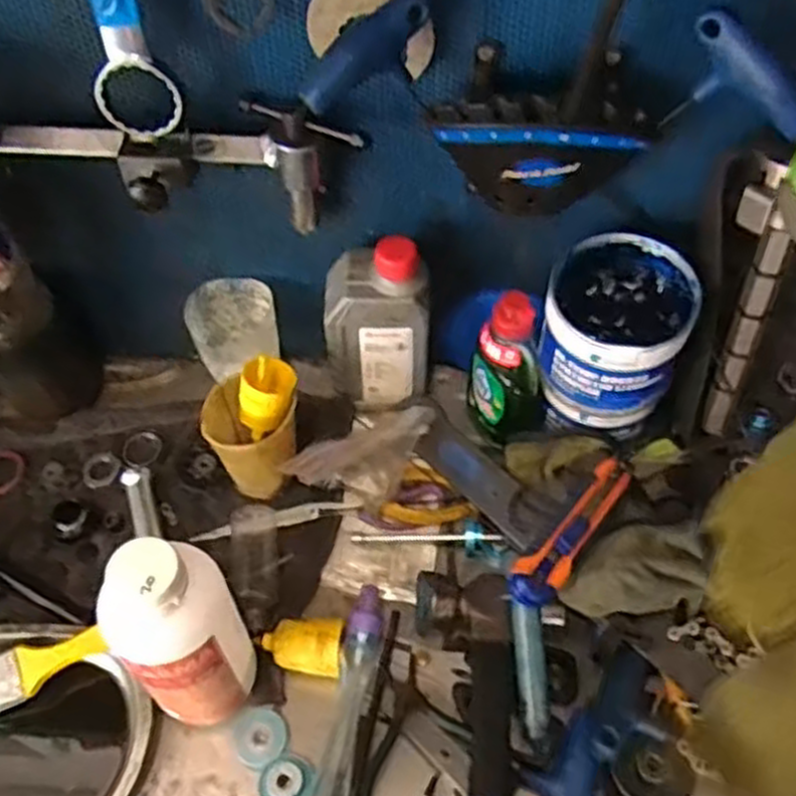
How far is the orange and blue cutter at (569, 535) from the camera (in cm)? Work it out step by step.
Edges: (627, 466), (517, 601)
True size parallel to the image plane ≈ 12.5 cm
Size in pixels = √((627 − 517)² + (601 − 466)²) = 174 px
Focal length ≈ 810 px
Distance from the camera = focal length × true size / size in pixels = 810 × 12.5 / 174 = 58.2 cm
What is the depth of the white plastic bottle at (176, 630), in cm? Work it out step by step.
Edges: (184, 542), (184, 724)
True size parallel to the image plane ≈ 11.4 cm
Size in pixels = 724 − 542 = 182 px
Distance from the camera = focal length × true size / size in pixels = 810 × 11.4 / 182 = 50.7 cm
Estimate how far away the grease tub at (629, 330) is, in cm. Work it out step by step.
Edges: (619, 231), (619, 429)
True size parallel to the image plane ≈ 14.7 cm
Size in pixels = 429 − 231 = 198 px
Distance from the camera = focal length × true size / size in pixels = 810 × 14.7 / 198 = 60.1 cm
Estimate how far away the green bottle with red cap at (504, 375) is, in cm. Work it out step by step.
Edges: (498, 297), (508, 439)
True size parallel to the image plane ≈ 11.2 cm
Size in pixels = √((508 − 498)² + (439 − 297)²) = 142 px
Distance from the camera = focal length × true size / size in pixels = 810 × 11.2 / 142 = 63.9 cm
